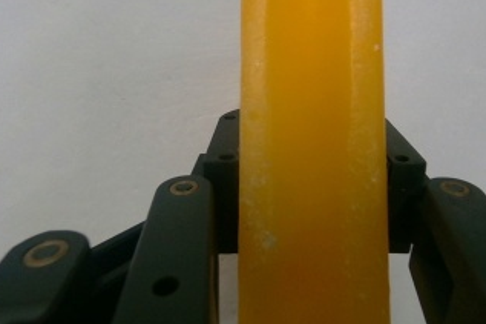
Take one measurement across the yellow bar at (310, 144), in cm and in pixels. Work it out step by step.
Physical span ~ 3.2 cm
Edge pixels: (241, 144), (384, 144)
Span in pixels = 384 - 241 = 143 px
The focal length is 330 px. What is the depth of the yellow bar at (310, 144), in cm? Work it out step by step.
Depth = focal length * physical span / span in pixels = 330 * 3.2 / 143 = 7.4 cm
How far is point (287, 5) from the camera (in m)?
0.075
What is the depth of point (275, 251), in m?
0.071
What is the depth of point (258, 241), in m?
0.072
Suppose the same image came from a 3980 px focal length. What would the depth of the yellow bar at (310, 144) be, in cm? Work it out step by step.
Depth = focal length * physical span / span in pixels = 3980 * 3.2 / 143 = 89.1 cm
